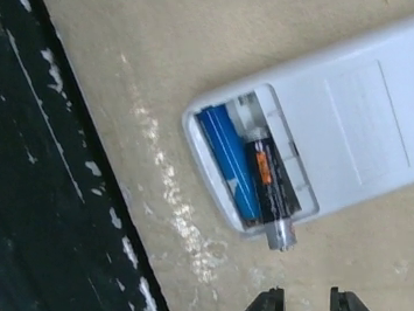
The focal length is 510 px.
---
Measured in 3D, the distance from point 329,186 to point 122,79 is 8 cm.
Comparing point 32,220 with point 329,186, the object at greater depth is point 32,220.
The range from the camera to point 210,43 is 18 cm.
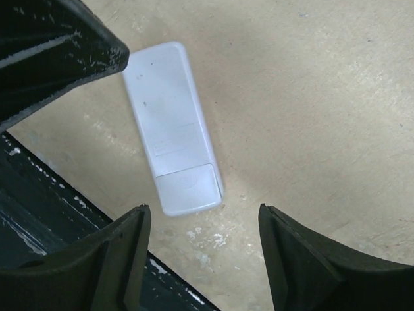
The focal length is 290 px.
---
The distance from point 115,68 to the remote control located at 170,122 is 10 cm.
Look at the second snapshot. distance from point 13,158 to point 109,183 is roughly 9 cm
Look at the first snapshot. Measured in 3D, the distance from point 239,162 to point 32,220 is 8 cm.
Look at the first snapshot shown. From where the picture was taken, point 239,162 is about 18 cm away.
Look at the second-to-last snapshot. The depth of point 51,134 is 19 cm.
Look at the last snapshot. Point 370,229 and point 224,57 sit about 19 cm from each other.
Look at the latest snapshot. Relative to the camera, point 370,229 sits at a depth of 24 cm.
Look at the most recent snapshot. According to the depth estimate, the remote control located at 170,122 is 23 cm from the camera.
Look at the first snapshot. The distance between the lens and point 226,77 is 18 cm.
